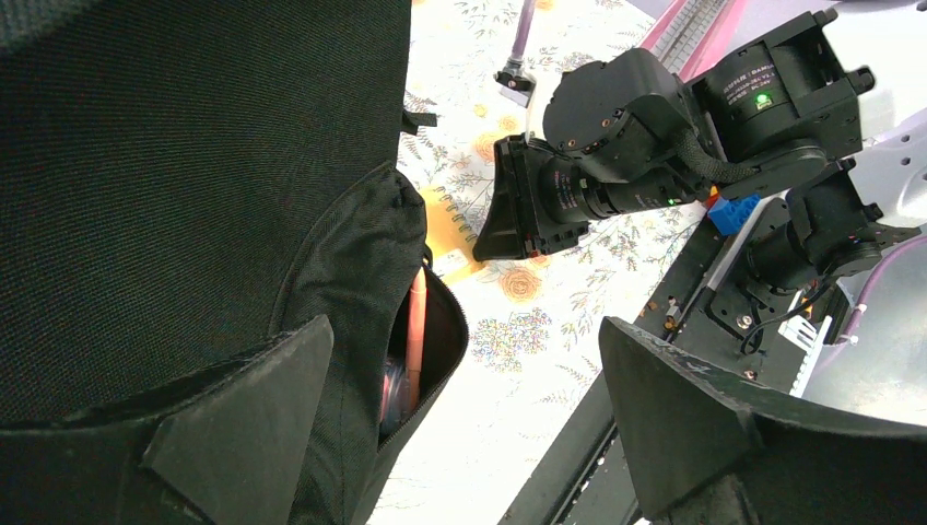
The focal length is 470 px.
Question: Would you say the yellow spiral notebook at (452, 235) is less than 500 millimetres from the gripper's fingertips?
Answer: Yes.

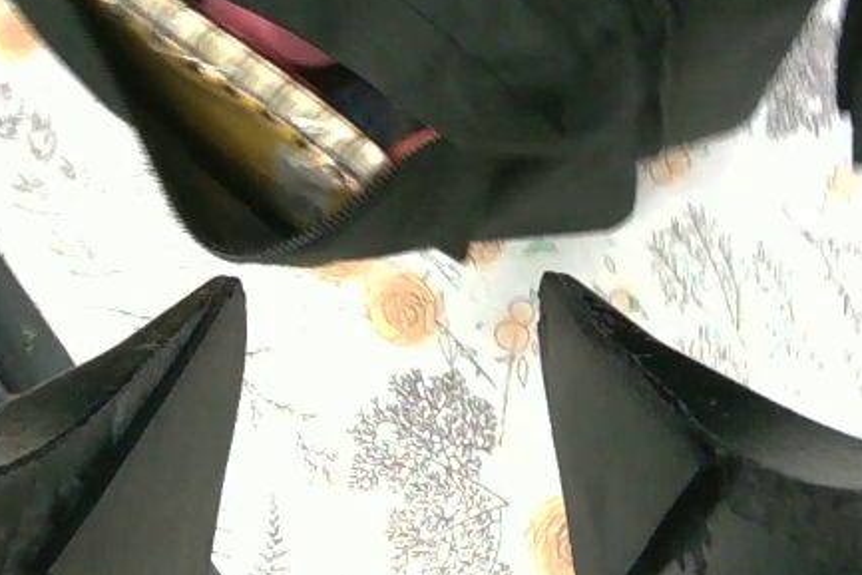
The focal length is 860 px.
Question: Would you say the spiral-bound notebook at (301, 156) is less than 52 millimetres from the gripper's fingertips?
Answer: No.

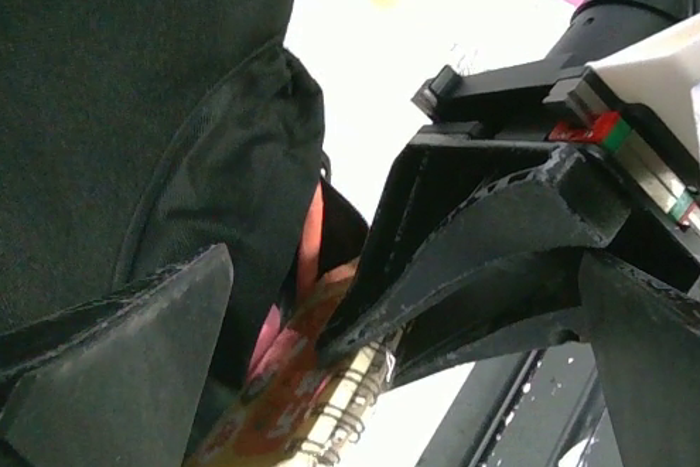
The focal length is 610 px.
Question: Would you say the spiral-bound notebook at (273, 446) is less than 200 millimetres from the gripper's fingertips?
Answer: Yes.

